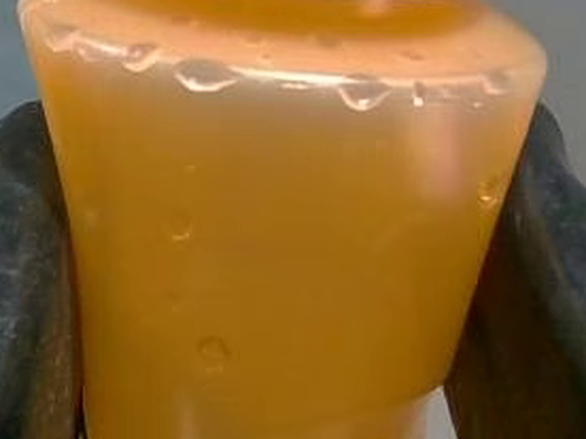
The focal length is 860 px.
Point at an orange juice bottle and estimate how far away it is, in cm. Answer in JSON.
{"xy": [287, 94], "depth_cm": 5.9}
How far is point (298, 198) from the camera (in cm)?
6.3
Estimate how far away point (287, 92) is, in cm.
5.9
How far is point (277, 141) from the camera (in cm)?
6.1
